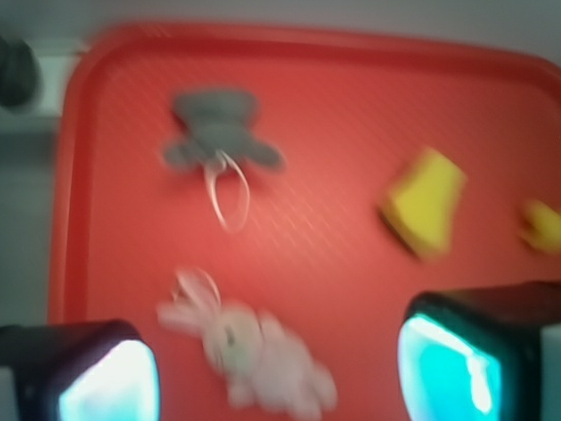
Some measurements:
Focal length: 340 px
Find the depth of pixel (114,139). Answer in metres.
0.219 metres

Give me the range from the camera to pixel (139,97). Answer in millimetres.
224 millimetres

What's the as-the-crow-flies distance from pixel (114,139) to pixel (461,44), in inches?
10.2 inches

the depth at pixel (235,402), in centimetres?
20.1 centimetres

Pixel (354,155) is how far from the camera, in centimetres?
23.5 centimetres

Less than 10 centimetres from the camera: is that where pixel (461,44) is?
No

